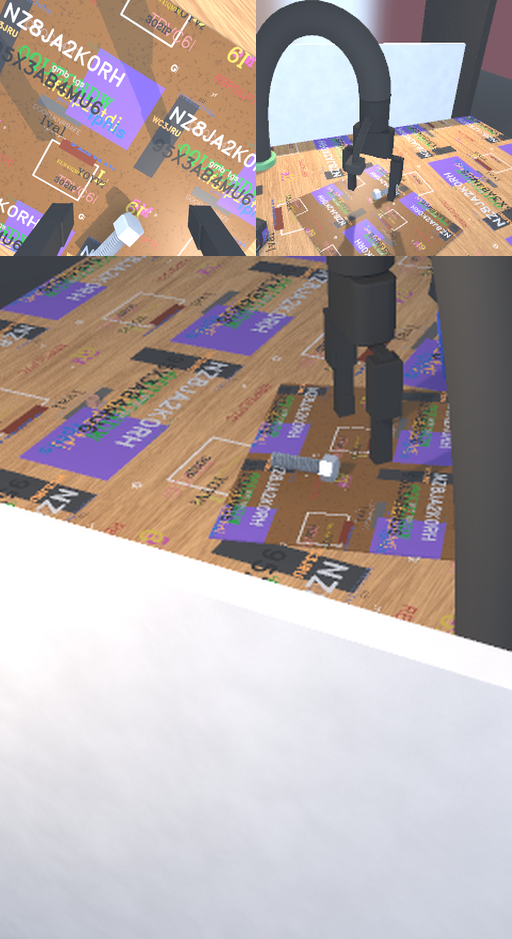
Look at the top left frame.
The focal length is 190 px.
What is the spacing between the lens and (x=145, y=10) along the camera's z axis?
16.0cm

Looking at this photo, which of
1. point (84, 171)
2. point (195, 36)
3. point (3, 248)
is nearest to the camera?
point (195, 36)

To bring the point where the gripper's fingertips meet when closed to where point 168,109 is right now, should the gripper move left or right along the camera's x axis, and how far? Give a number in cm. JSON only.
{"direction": "right", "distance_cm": 3.6}

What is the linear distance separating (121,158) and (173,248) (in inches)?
4.39

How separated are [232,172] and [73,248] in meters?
0.183

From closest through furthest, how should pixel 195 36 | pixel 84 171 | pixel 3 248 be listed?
1. pixel 195 36
2. pixel 84 171
3. pixel 3 248

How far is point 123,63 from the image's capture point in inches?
6.61

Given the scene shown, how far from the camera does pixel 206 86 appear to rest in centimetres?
16.9

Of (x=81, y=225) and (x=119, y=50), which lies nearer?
(x=119, y=50)

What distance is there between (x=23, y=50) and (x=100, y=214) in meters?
0.175

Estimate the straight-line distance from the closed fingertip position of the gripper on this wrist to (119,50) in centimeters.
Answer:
13.8

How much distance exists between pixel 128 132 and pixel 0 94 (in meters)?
0.126

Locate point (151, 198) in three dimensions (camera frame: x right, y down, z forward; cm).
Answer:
(2.3, 7.2, 18.8)

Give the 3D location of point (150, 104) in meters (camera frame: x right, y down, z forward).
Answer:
(0.021, -0.022, 0.173)

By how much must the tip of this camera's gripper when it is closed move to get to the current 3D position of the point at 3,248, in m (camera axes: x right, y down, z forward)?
(-0.140, 0.067, 0.064)

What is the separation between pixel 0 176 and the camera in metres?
0.190

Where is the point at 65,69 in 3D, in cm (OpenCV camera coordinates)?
(-5.8, -5.3, 17.0)

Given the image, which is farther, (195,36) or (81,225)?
(81,225)

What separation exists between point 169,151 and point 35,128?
0.433ft

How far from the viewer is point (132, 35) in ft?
0.537

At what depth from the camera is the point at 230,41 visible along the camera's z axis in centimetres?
16.2

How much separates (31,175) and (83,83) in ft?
0.350

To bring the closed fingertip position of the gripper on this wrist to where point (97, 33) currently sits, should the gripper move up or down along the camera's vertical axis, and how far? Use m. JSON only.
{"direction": "up", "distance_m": 0.150}

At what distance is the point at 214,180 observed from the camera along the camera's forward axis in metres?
0.183

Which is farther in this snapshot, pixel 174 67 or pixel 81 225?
pixel 81 225

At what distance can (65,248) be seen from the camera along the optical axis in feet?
0.658

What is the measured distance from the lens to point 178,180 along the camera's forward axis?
184 millimetres
